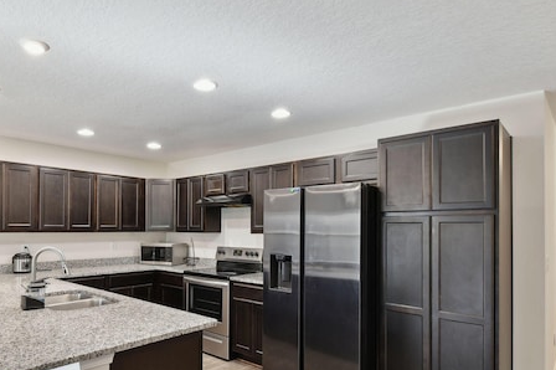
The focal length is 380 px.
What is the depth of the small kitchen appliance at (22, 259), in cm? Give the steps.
Edges: (26, 245), (26, 274)
Actual span: about 32.8 cm
Apparent span = 274 - 245 = 29 px
Distance = focal length * actual span / apparent span = 380 * 32.8 / 29 = 429.8 cm
